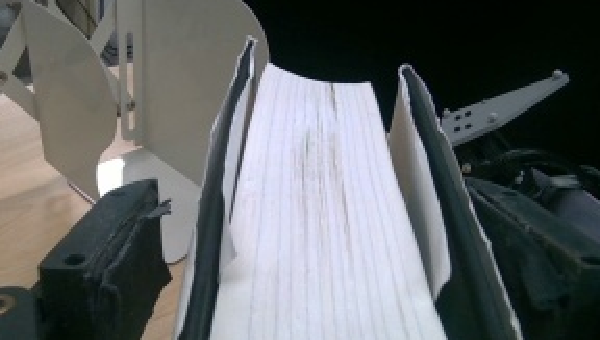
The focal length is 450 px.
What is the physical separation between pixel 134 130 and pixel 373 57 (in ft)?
2.704

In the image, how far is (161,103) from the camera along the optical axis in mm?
395

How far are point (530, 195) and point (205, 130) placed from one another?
0.246 m

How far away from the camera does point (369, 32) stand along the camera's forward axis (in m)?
1.122

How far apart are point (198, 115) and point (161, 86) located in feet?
0.159

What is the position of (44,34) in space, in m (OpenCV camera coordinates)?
(-0.169, -0.090, 0.286)

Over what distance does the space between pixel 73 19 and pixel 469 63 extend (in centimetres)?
140.1

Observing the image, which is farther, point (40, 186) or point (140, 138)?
point (140, 138)

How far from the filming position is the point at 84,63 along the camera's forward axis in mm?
275

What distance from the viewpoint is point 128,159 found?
1.359ft

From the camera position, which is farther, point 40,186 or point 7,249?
point 40,186

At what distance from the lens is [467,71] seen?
0.939m

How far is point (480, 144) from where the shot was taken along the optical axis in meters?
0.328

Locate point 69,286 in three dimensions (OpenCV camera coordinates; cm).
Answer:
(-3.5, 1.8, 6.4)

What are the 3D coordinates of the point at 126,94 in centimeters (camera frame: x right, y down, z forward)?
(-15.8, -6.8, 39.8)

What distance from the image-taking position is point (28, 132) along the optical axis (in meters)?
0.413

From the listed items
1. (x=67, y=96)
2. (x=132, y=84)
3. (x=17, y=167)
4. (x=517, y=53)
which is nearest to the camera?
(x=67, y=96)

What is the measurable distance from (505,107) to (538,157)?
0.040 meters

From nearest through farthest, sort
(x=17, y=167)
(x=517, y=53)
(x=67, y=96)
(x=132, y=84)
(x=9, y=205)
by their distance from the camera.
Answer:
(x=67, y=96) → (x=9, y=205) → (x=17, y=167) → (x=132, y=84) → (x=517, y=53)

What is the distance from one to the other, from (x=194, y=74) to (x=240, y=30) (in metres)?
0.064

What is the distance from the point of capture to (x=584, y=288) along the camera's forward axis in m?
0.071

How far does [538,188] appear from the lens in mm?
326

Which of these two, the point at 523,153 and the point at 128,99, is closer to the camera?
the point at 523,153
